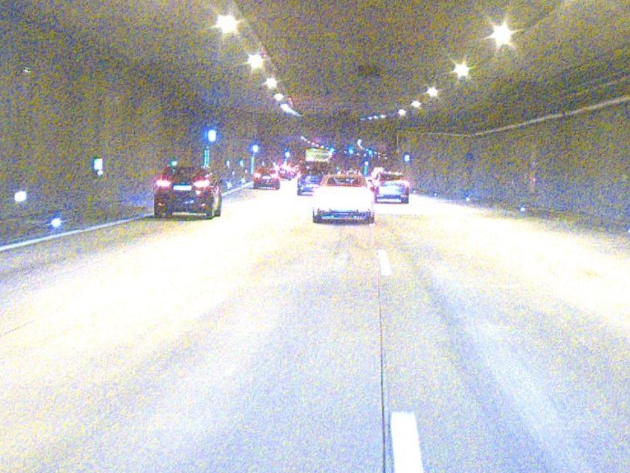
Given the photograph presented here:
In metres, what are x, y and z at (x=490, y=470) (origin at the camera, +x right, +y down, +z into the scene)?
(0.91, 1.15, 6.87)

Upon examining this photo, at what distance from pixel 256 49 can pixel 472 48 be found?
7585mm

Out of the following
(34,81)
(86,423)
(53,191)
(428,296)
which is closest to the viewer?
(86,423)

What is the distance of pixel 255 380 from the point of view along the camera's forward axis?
989 cm

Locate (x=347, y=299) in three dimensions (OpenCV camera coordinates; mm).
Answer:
(386, 711, 15868)

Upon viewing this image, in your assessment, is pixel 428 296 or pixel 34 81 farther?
pixel 34 81

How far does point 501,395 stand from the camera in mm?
9159

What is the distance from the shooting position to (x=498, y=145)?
68.5 meters

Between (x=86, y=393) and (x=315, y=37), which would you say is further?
(x=315, y=37)

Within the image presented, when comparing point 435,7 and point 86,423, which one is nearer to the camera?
point 86,423

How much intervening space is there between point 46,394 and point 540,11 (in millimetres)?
21609

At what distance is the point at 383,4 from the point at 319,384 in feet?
67.9

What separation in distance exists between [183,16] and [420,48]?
26.7 ft

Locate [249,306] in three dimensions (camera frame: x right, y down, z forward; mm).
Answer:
(-731, 744, 15245)

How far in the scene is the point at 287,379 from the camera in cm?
990

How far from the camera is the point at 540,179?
54.8 metres

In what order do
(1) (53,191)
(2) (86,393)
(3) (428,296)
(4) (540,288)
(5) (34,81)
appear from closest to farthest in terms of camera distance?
(2) (86,393) < (3) (428,296) < (4) (540,288) < (5) (34,81) < (1) (53,191)

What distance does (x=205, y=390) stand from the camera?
9547mm

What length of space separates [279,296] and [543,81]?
33881 mm

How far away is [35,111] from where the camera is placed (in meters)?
34.3

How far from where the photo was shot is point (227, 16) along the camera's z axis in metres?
33.1

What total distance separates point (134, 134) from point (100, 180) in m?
7.14

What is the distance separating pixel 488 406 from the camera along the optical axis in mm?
8680
